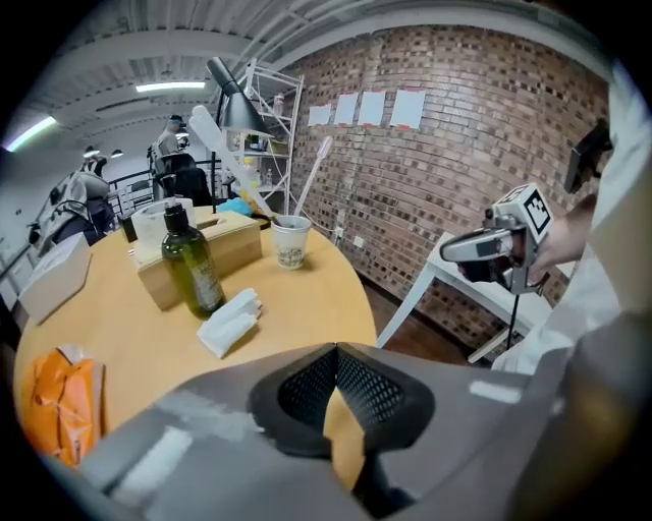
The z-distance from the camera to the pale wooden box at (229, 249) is 250 millimeters.
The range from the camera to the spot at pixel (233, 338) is 161 millimeters.
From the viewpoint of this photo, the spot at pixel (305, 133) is 1385 millimeters away.
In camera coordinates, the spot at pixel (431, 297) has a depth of 1091 millimeters.
